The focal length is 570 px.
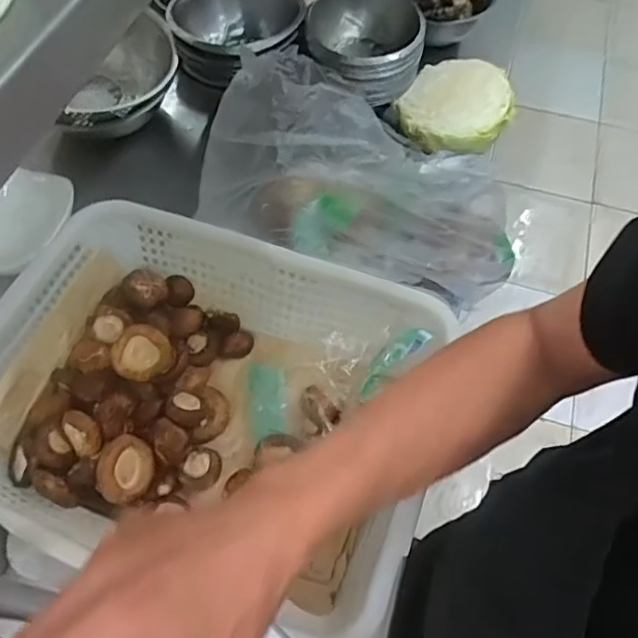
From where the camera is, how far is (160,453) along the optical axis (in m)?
0.518

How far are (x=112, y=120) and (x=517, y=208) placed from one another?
4.728 feet

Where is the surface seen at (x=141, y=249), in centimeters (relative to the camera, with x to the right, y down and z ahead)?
(-18.6, -7.3, 59.9)

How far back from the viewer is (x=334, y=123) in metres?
0.541

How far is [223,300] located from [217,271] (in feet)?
0.124

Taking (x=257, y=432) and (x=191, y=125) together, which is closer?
(x=257, y=432)

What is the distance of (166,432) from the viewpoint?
0.512m

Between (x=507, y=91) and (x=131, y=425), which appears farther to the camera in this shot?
(x=507, y=91)

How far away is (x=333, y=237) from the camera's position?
1.939 feet

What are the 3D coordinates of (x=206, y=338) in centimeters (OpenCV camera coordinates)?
(-11.5, 2.0, 58.3)

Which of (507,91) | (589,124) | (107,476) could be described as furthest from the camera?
(589,124)

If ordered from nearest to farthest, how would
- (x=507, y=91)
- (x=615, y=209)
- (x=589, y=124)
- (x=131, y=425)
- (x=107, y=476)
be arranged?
(x=107, y=476) < (x=131, y=425) < (x=507, y=91) < (x=615, y=209) < (x=589, y=124)

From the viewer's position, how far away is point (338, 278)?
52.5cm

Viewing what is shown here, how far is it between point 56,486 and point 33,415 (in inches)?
2.63

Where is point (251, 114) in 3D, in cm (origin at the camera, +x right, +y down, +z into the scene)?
(-6.6, -20.1, 55.8)

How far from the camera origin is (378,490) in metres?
0.303

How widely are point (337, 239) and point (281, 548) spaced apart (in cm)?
38.0

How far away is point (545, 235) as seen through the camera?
1.814m

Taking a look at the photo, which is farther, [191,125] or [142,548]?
[191,125]

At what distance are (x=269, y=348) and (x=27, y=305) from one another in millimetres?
233

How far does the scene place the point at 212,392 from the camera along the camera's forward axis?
572 mm

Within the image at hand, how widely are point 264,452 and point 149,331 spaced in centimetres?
15.5

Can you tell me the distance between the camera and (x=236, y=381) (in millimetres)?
585
